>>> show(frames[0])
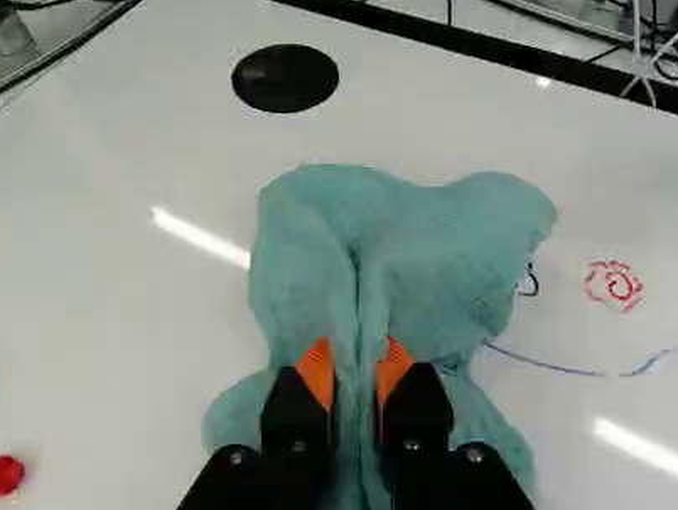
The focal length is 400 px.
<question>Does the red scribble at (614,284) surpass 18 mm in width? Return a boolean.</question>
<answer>True</answer>
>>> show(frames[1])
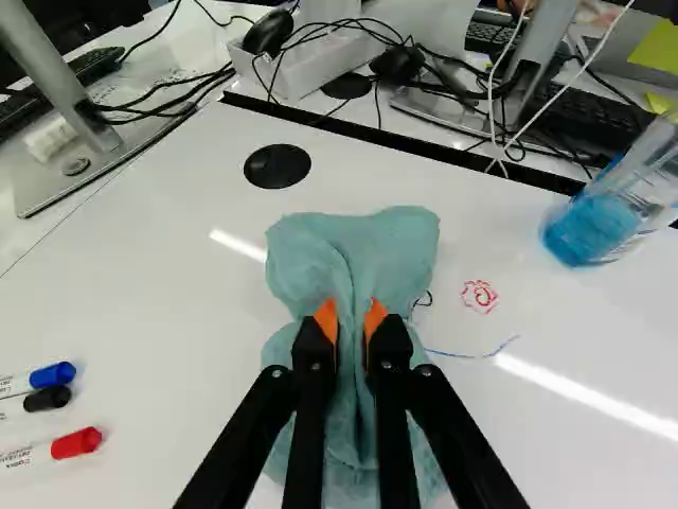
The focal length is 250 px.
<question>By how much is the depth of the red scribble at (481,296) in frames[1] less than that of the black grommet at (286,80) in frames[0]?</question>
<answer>88 mm</answer>
